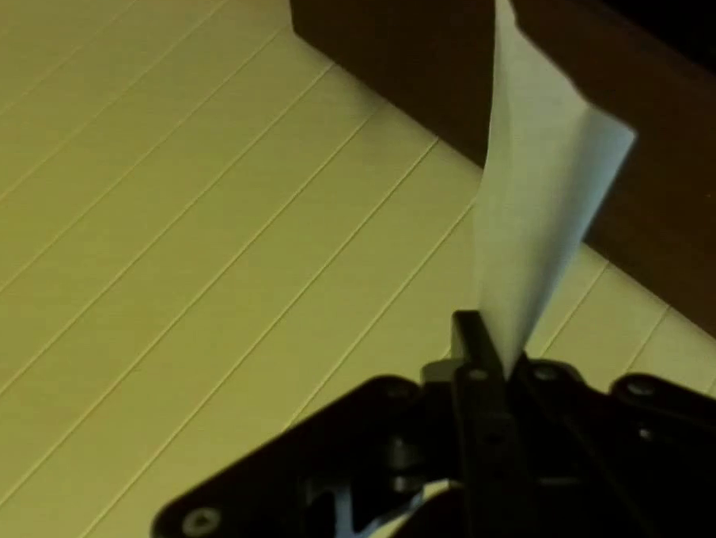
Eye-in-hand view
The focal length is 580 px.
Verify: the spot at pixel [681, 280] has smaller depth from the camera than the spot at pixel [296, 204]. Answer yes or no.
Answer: Yes.
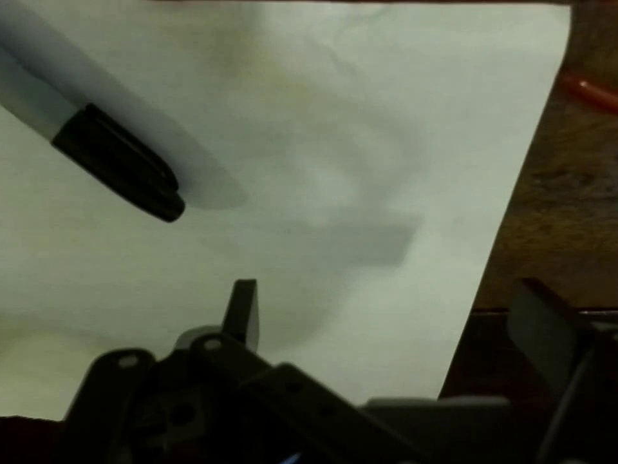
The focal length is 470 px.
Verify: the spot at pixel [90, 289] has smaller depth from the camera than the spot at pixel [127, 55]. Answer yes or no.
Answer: No.
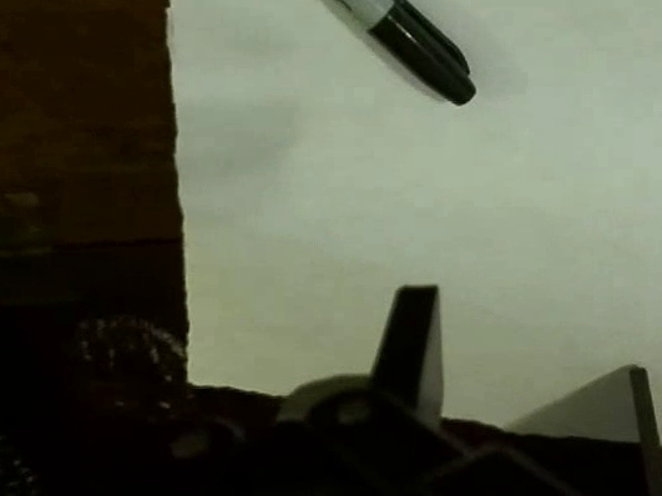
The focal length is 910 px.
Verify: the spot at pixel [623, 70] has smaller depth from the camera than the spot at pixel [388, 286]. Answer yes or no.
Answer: Yes.
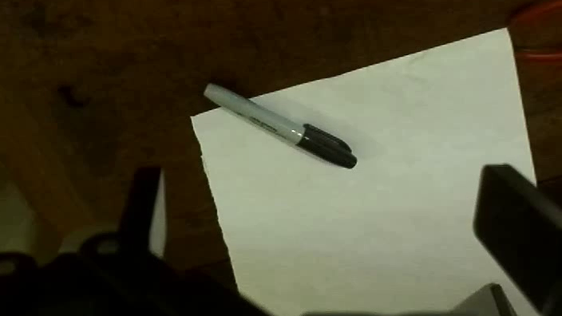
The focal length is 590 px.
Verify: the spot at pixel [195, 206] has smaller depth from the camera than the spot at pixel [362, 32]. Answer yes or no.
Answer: No.
